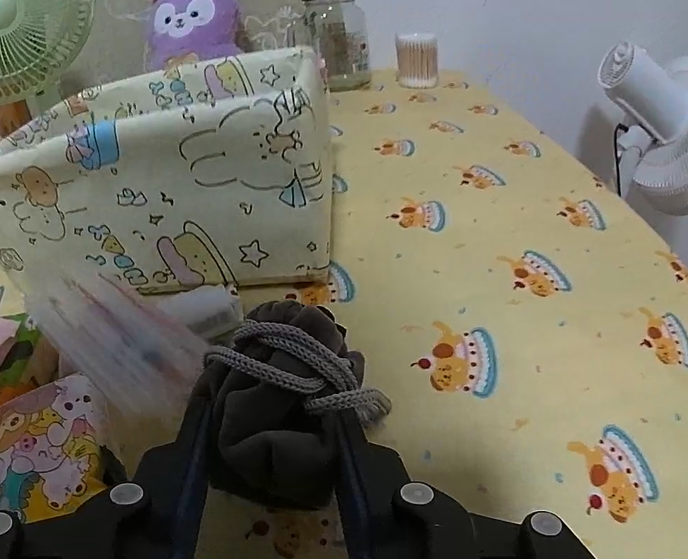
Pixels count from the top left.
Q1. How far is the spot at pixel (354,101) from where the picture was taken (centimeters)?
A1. 49 centimeters

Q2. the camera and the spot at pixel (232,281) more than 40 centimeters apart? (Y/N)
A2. N

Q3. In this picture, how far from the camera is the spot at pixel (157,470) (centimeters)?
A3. 8 centimeters

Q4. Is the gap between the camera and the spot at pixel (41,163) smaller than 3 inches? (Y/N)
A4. N

